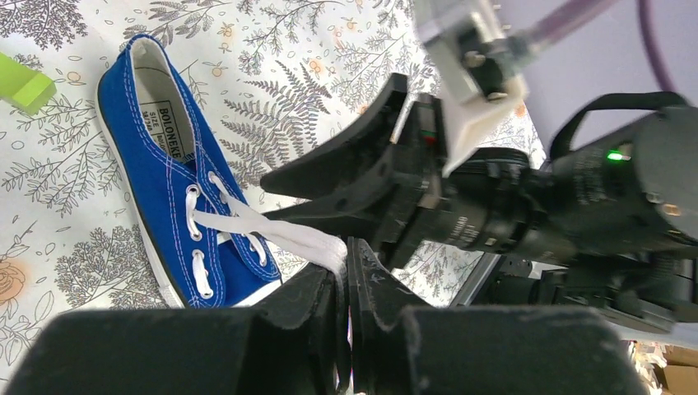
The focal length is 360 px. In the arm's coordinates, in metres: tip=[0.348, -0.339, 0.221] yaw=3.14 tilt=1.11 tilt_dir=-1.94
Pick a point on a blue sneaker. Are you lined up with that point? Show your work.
Blue sneaker: at (214, 265)
Spot straight below the gripper: (214, 243)
Gap right in the picture ≈ -0.012 m
Gap up in the picture ≈ -0.016 m
Picture right, in the arm's axes = (cos(yaw), sin(yaw)) = (cos(3.14), sin(3.14)) = (-1.000, 0.002)
Picture up, in the arm's axes = (-sin(yaw), cos(yaw)) = (-0.002, -1.000)
Move = gap right × picture right + gap up × picture up = -0.012 × (-1.000, 0.002) + (-0.016) × (-0.002, -1.000) = (0.012, 0.016) m
Target = tip + move = (0.348, -0.339) + (0.012, 0.016) = (0.360, -0.323) m
Distance to move = √(0.012² + 0.016²) = 0.02000 m
Lined up (within 0.02 m)? 0.02000 ≥ 0.02, so no
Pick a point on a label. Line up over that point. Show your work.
Label: at (155, 111)
Spot straight below the gripper: (214, 243)
Gap right in the picture ≈ -0.055 m
Gap up in the picture ≈ 0.105 m
Picture right, in the arm's axes = (cos(yaw), sin(yaw)) = (cos(3.14), sin(3.14)) = (-1.000, 0.002)
Picture up, in the arm's axes = (-sin(yaw), cos(yaw)) = (-0.002, -1.000)
Move = gap right × picture right + gap up × picture up = -0.055 × (-1.000, 0.002) + 0.105 × (-0.002, -1.000) = (0.055, -0.105) m
Target = tip + move = (0.348, -0.339) + (0.055, -0.105) = (0.403, -0.444) m
Distance to move = √(0.055² + (-0.105)²) = 0.119 m
Already lined up (within 0.02 m)? 0.119 ≥ 0.02, so no
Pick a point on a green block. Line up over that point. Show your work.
Green block: at (27, 88)
Spot straight below the gripper: (214, 243)
Gap right in the picture ≈ -0.130 m
Gap up in the picture ≈ 0.101 m
Picture right, in the arm's axes = (cos(yaw), sin(yaw)) = (cos(3.14), sin(3.14)) = (-1.000, 0.002)
Picture up, in the arm's axes = (-sin(yaw), cos(yaw)) = (-0.002, -1.000)
Move = gap right × picture right + gap up × picture up = -0.130 × (-1.000, 0.002) + 0.101 × (-0.002, -1.000) = (0.130, -0.101) m
Target = tip + move = (0.348, -0.339) + (0.130, -0.101) = (0.478, -0.440) m
Distance to move = √(0.130² + (-0.101)²) = 0.165 m
Already lined up (within 0.02 m)? 0.165 ≥ 0.02, so no
